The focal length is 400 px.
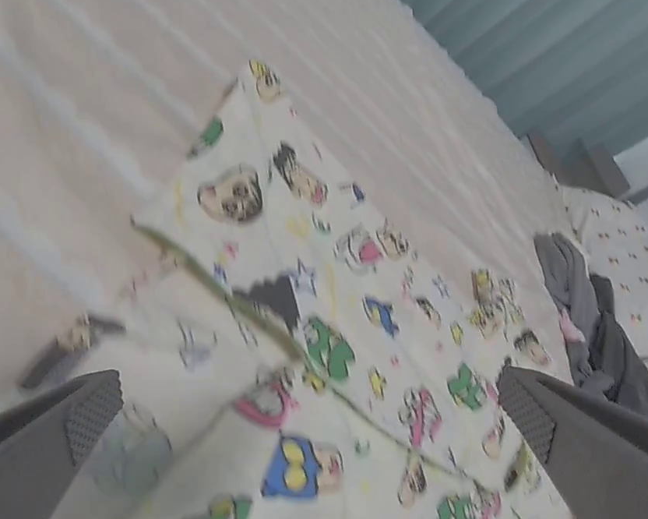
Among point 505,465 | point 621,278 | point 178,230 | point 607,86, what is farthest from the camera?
point 607,86

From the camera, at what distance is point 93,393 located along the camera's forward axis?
0.296 feet

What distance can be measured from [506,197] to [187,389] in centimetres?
78.0

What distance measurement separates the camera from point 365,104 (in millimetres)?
511

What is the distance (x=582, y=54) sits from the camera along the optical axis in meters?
1.296

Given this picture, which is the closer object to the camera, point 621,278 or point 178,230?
point 178,230

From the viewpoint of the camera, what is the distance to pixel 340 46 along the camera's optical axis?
548mm

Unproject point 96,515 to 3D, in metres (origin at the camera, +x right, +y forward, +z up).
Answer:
(-0.096, 0.152, -0.117)

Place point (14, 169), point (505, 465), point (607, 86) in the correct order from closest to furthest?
point (14, 169) → point (505, 465) → point (607, 86)

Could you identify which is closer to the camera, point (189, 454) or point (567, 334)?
point (189, 454)

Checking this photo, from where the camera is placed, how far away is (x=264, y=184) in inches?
11.22

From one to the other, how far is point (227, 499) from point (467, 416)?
261mm

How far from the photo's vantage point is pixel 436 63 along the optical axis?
93.9 cm

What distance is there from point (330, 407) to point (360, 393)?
33mm

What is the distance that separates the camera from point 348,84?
0.503 metres

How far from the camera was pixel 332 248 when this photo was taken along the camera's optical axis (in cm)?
34.0

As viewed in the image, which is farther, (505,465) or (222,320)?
(505,465)

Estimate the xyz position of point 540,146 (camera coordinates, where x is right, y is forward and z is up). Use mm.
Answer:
(981, 1638, 470)

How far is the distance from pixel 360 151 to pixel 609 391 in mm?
649

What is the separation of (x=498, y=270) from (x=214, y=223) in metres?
0.476

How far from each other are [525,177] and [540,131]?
0.796m

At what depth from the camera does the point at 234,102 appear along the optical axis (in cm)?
27.5

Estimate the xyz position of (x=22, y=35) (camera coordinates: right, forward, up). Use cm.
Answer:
(-20.3, 19.8, 14.0)
